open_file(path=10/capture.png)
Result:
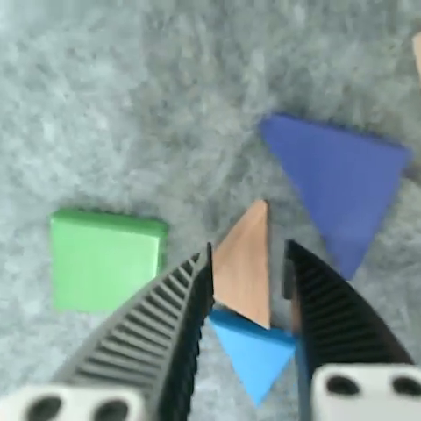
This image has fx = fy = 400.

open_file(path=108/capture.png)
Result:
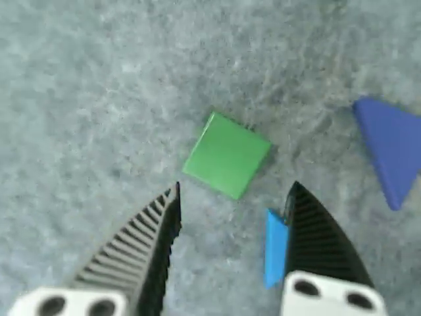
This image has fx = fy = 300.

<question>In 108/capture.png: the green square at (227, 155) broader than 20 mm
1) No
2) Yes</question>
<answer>2) Yes</answer>
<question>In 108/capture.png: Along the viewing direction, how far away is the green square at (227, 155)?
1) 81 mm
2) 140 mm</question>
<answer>2) 140 mm</answer>
